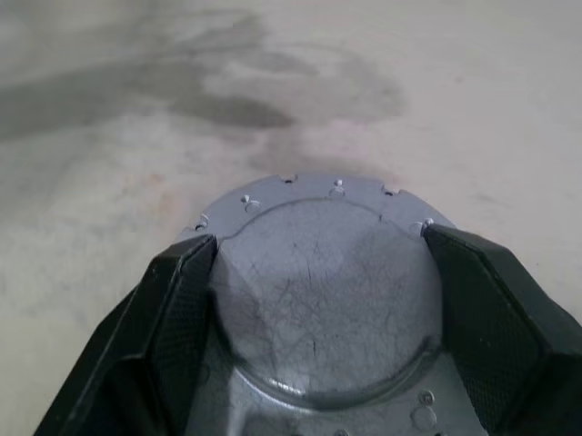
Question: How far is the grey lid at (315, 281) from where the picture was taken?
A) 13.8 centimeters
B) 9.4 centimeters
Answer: B)

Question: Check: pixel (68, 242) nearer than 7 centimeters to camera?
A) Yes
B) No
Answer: B)

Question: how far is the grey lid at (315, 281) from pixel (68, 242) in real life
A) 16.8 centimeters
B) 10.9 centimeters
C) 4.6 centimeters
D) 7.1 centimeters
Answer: B)

